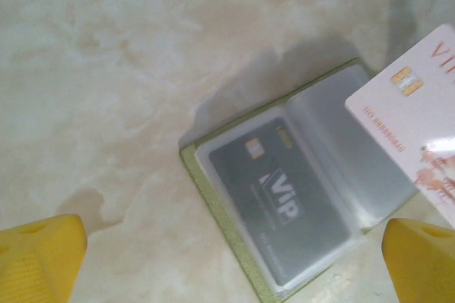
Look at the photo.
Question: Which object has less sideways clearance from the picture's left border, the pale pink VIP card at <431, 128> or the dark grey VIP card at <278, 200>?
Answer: The dark grey VIP card

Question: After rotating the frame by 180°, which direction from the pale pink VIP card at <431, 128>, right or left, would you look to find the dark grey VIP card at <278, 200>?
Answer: Right

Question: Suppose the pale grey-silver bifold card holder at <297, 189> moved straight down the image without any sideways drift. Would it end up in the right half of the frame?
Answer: Yes

